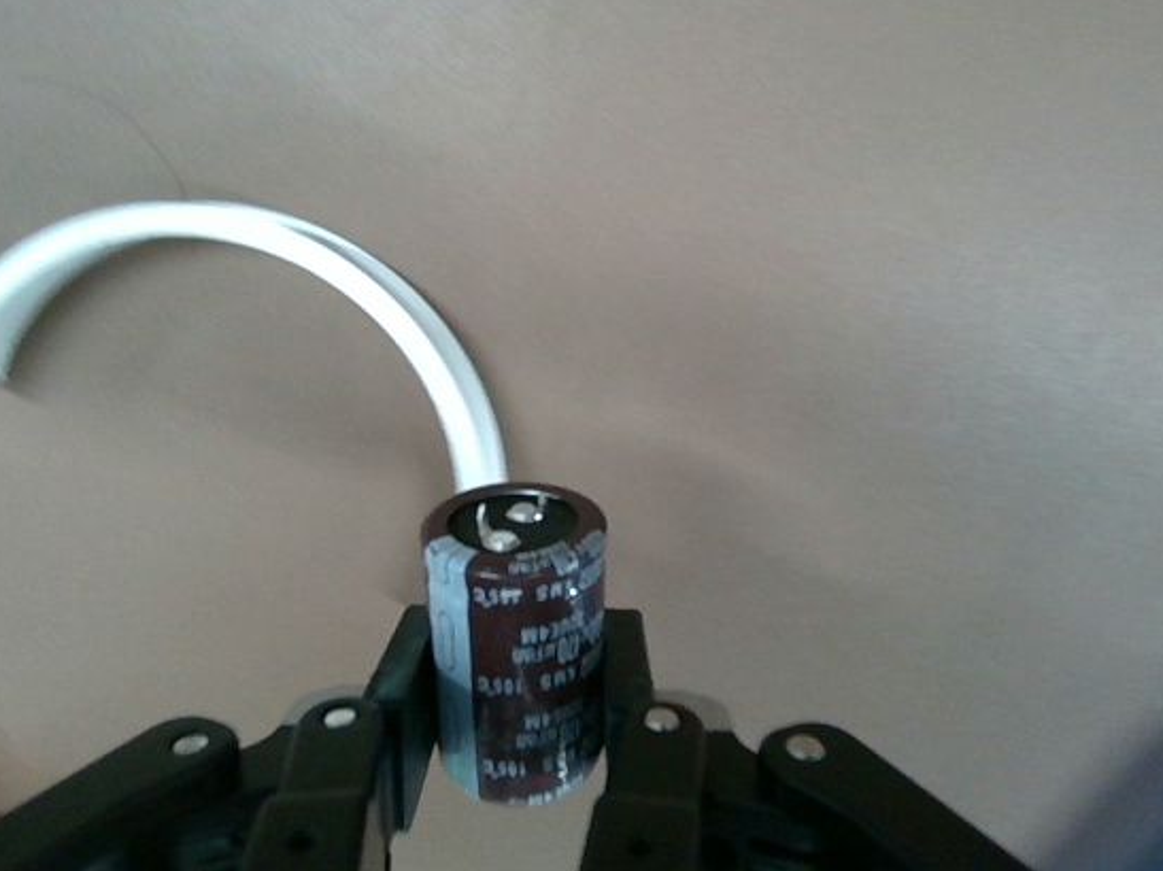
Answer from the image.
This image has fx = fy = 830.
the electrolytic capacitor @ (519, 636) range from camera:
125 millimeters.
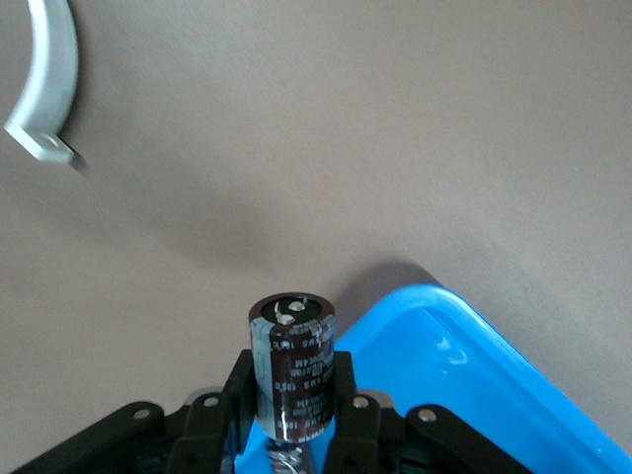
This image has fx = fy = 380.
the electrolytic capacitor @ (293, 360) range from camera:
125 millimeters.
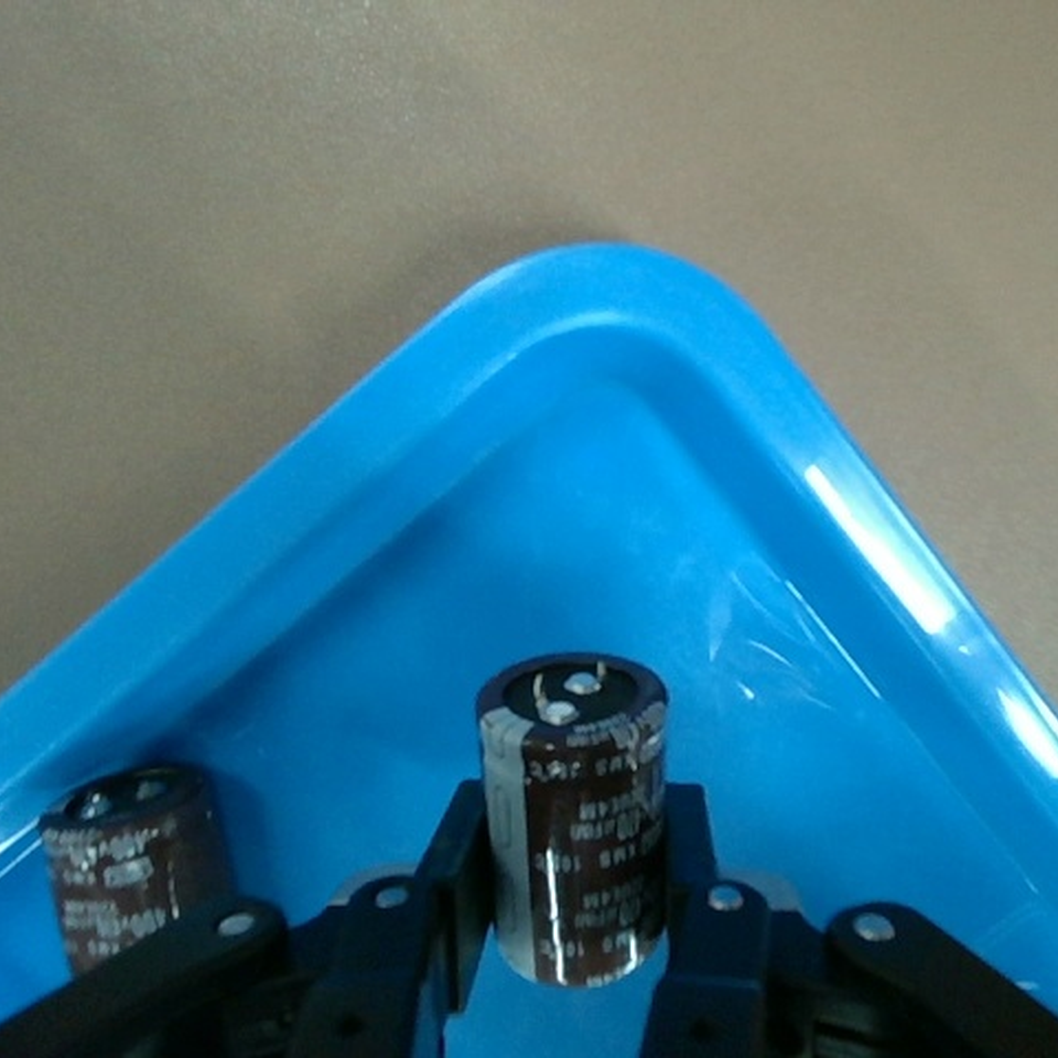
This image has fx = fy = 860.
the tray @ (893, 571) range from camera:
153 millimeters.
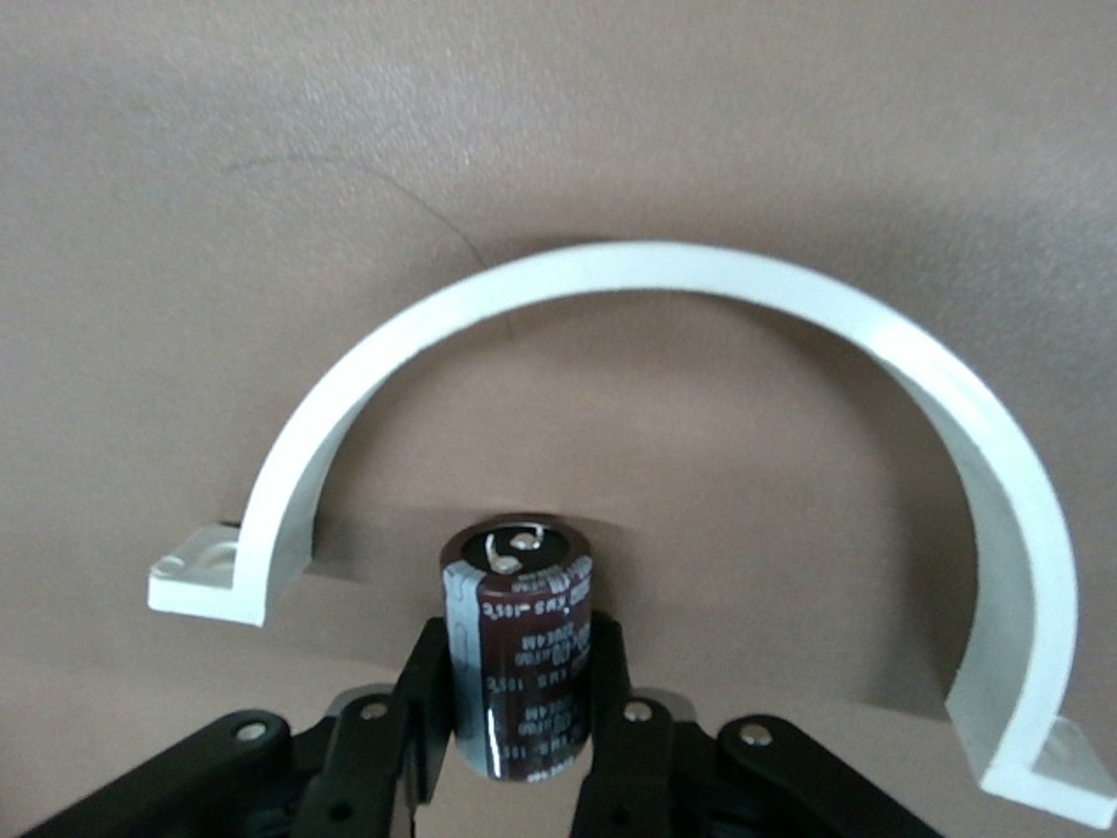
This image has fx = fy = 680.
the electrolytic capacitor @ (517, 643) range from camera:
128 millimeters.
